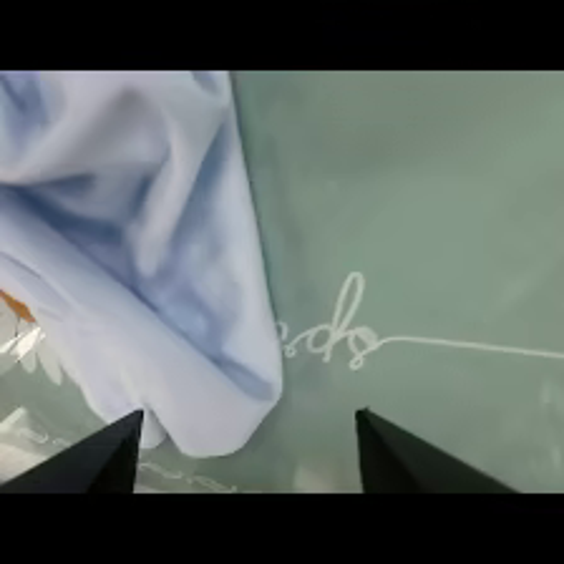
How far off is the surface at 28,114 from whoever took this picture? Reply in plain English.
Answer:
Maybe 25.2 centimetres.
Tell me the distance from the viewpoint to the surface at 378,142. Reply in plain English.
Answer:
Close to 19.9 centimetres.
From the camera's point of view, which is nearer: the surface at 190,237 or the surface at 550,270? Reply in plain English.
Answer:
That would be the surface at 550,270.
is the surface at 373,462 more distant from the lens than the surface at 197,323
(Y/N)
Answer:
N.
